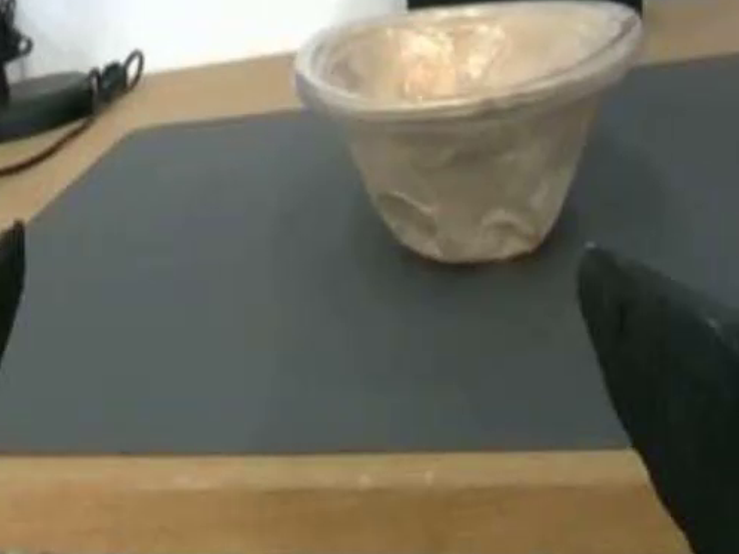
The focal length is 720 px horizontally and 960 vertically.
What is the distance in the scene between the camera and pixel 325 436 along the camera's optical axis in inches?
9.66

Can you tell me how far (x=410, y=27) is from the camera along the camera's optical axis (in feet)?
1.396

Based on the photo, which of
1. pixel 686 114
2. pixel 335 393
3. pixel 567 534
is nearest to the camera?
pixel 567 534

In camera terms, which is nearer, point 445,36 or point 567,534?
point 567,534

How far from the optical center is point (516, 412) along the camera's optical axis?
24.7cm

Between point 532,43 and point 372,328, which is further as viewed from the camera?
point 532,43

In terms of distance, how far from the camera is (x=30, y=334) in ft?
1.056

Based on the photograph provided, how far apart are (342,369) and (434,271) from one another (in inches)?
2.79

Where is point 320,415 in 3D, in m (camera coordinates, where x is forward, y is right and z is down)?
(0.254, -0.018, 0.036)

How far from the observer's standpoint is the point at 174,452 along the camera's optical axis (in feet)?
0.805

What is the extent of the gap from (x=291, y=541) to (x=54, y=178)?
1.228 ft

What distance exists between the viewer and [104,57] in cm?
84.6

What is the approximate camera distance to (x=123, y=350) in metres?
0.302

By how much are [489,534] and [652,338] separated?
131 mm

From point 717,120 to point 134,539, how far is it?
371 mm

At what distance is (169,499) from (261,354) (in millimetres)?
66

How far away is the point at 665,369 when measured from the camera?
10.8cm

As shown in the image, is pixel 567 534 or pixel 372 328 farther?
pixel 372 328

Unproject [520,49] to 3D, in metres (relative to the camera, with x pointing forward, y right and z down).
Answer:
(0.402, 0.078, -0.091)

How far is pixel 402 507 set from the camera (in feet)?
0.752

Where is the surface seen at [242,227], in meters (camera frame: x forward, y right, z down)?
(0.398, -0.071, -0.021)

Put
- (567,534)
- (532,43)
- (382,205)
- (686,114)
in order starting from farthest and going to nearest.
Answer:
(686,114) → (532,43) → (382,205) → (567,534)

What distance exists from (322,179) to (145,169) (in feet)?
0.485
